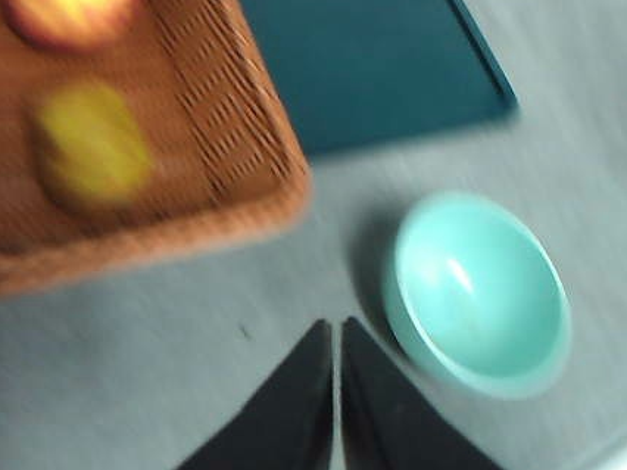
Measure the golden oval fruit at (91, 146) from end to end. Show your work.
Real size ~ 6.5 cm
Endpoints: (74, 85), (109, 210)
Size in pixels = sqrt((109 - 74)**2 + (210 - 85)**2) = 130 px
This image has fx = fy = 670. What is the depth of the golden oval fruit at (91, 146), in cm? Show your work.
Depth = focal length * real size / size in pixels = 670 * 6.5 / 130 = 33.5 cm
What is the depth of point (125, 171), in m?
0.338
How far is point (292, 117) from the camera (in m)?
0.461
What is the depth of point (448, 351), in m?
0.428
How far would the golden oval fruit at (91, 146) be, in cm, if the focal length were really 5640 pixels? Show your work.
Depth = focal length * real size / size in pixels = 5640 * 6.5 / 130 = 282.0 cm
